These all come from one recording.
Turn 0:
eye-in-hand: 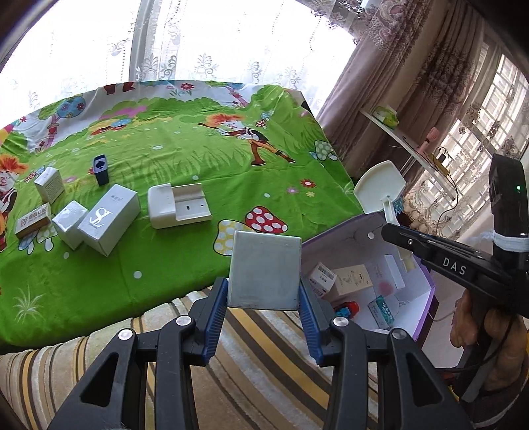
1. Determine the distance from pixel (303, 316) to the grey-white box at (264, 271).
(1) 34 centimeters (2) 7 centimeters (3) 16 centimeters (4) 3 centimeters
4
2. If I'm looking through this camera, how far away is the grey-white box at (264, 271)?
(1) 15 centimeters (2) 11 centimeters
2
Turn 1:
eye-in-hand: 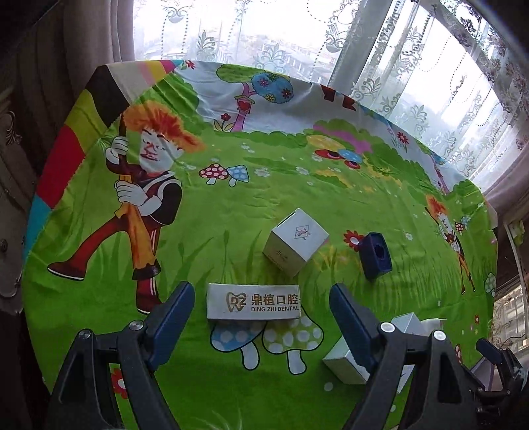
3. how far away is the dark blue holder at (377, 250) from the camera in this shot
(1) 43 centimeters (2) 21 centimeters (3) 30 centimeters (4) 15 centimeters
2
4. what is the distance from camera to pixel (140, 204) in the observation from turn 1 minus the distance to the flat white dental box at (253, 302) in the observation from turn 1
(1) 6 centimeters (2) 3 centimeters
2
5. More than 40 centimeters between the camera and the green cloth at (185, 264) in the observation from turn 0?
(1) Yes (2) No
2
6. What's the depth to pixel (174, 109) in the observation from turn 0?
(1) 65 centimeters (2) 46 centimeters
2
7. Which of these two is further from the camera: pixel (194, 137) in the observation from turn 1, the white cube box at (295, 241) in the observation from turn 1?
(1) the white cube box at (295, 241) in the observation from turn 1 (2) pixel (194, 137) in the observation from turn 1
2
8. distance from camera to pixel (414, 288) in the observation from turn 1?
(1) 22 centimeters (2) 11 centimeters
1
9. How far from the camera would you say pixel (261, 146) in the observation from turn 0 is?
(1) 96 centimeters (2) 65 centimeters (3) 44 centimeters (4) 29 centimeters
3
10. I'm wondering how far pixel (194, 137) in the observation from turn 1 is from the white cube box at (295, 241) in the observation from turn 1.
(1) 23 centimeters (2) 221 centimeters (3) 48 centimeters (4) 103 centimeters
1
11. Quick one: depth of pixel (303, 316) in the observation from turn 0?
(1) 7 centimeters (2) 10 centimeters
2
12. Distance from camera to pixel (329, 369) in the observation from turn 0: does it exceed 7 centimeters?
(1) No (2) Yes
2
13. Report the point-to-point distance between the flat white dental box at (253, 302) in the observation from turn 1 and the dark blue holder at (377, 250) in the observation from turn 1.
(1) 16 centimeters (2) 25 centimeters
1
